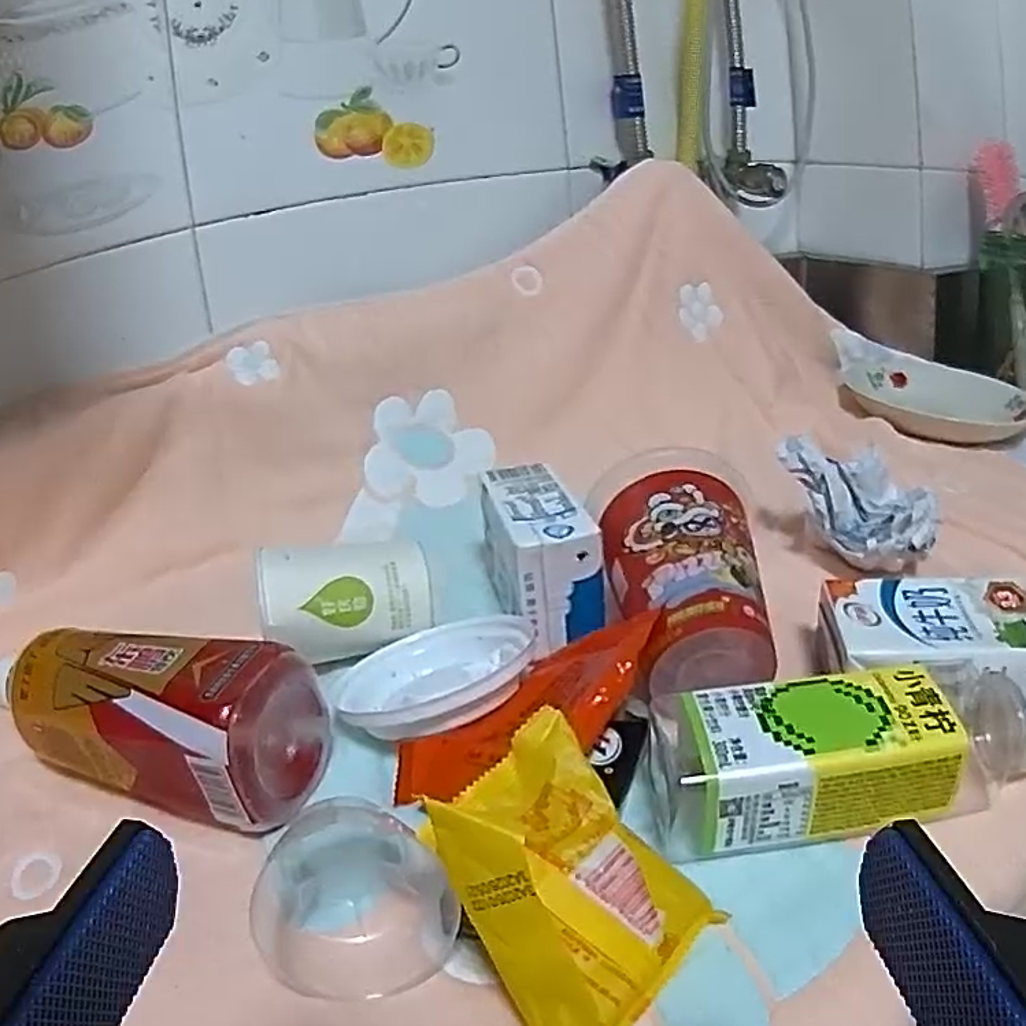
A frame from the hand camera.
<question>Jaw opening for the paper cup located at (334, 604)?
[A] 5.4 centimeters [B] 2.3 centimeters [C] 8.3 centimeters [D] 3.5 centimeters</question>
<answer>[A] 5.4 centimeters</answer>
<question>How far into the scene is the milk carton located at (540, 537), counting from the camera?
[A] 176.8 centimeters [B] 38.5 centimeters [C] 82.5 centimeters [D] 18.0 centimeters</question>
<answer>[B] 38.5 centimeters</answer>
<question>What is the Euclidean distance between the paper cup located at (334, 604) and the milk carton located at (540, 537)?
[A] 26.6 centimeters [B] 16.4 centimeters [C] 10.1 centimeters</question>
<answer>[C] 10.1 centimeters</answer>
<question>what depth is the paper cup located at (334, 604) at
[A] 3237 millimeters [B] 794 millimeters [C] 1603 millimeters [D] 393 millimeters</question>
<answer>[D] 393 millimeters</answer>
